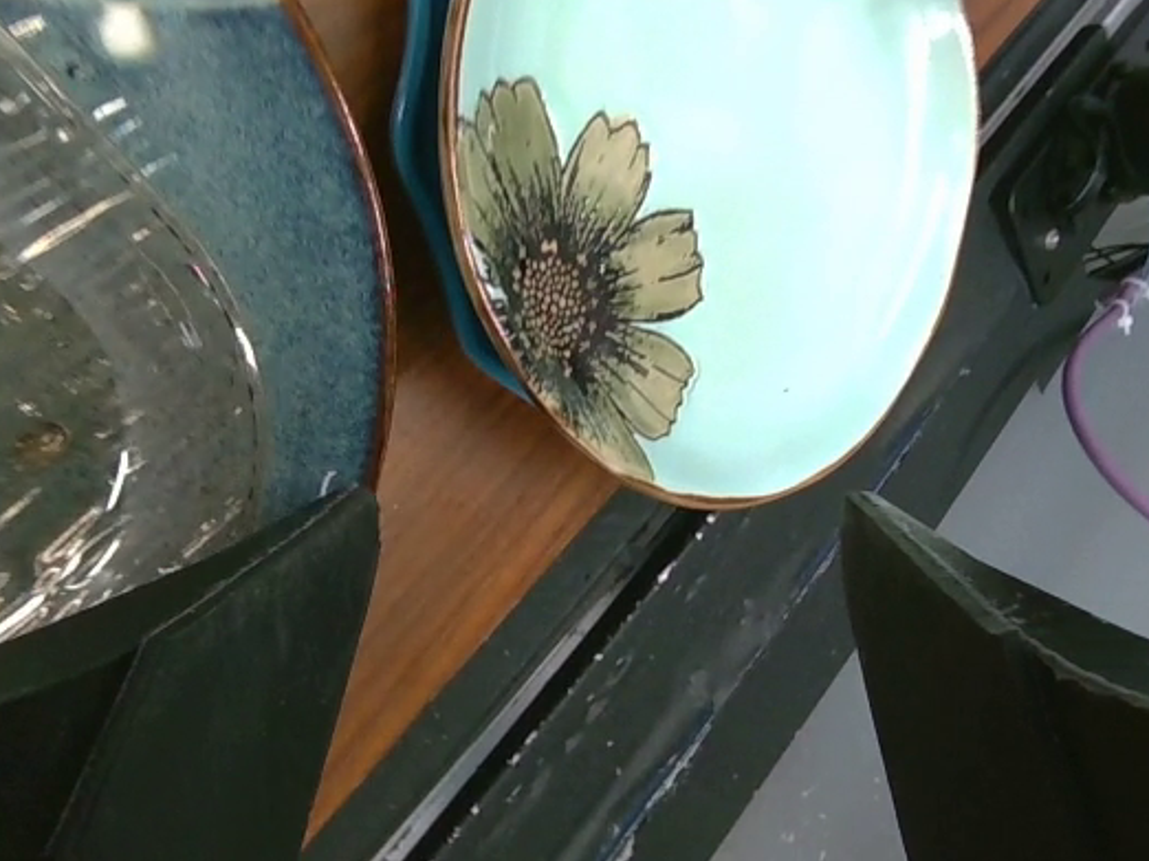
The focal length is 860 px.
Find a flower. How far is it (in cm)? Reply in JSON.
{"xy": [580, 267], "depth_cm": 21.3}
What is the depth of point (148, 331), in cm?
14.1
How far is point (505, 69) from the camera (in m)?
0.187
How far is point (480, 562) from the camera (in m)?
0.251
